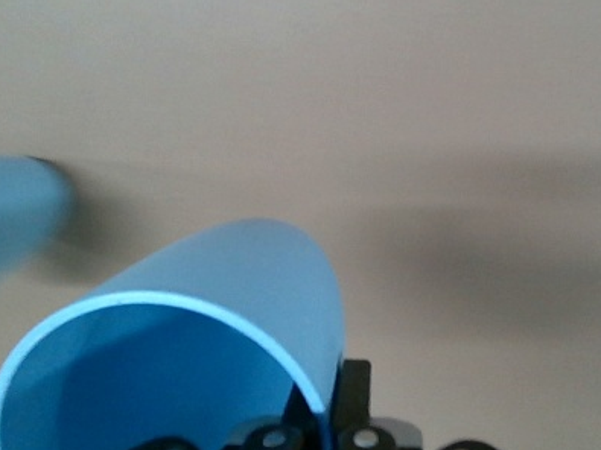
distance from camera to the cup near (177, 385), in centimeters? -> Depth: 19.4 centimeters.
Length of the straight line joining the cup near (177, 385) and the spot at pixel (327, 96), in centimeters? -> Looks like 22.9 centimeters.
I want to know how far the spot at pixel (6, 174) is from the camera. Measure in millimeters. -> Estimated at 380 millimeters.
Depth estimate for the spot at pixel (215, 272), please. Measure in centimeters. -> It's roughly 14.4 centimeters from the lens.
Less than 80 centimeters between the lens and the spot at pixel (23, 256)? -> Yes
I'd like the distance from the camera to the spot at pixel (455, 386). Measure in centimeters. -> That's 42.3 centimeters.
